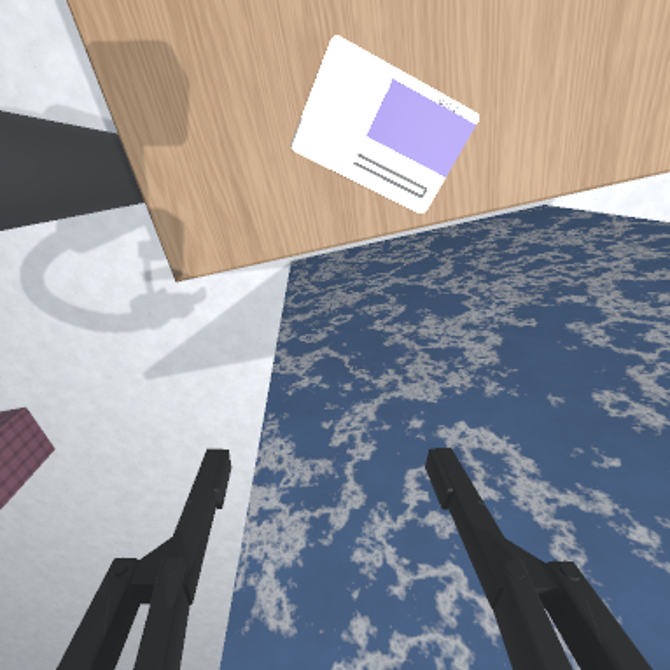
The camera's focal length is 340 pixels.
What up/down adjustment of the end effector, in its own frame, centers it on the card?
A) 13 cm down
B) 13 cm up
B
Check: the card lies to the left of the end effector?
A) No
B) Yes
A
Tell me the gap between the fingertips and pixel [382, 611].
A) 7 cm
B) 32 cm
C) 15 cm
C
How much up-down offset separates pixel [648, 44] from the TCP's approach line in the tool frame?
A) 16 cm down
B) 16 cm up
B
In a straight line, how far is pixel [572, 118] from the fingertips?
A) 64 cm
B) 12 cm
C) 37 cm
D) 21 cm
D
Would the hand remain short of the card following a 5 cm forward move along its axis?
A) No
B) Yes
B
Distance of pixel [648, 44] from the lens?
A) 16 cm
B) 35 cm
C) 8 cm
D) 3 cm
A
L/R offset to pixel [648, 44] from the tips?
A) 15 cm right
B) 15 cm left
A
